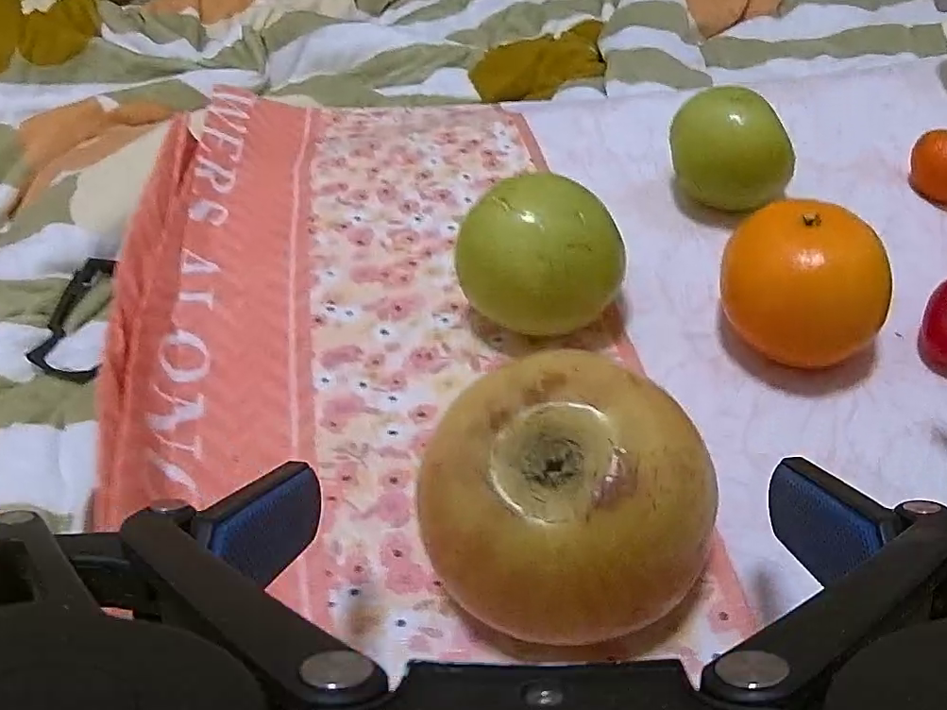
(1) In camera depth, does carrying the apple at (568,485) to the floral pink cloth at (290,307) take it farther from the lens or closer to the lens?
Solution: Farther.
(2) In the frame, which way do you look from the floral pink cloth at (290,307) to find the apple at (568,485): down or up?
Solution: Down.
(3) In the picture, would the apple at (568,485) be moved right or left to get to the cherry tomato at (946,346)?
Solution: Right.
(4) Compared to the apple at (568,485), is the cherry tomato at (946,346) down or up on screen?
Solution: Up.
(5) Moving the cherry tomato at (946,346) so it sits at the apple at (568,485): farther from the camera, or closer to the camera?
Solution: Closer.
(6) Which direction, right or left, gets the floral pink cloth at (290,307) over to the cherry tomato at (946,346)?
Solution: Right.
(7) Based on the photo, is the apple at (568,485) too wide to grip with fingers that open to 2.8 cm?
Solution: Yes.
